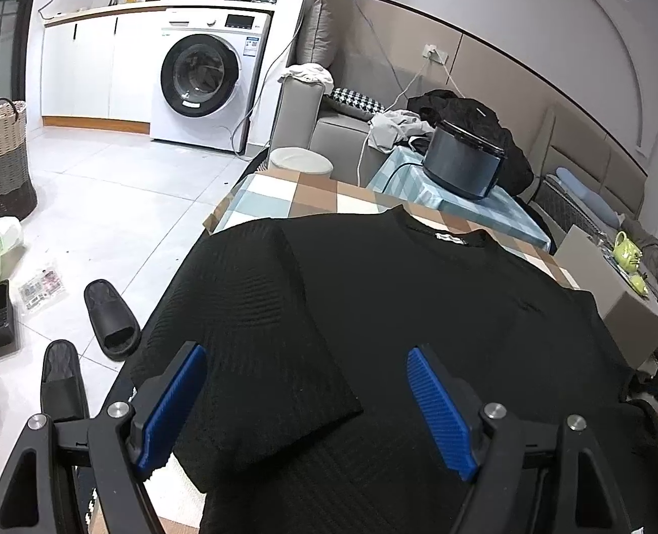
pixel [360, 486] camera range (centimetres) ... 17.5
pixel [245, 454] camera range (centimetres) ... 16.7
pixel [54, 290] camera range (centimetres) ... 80.2
pixel [381, 396] camera range (centimetres) ... 25.6
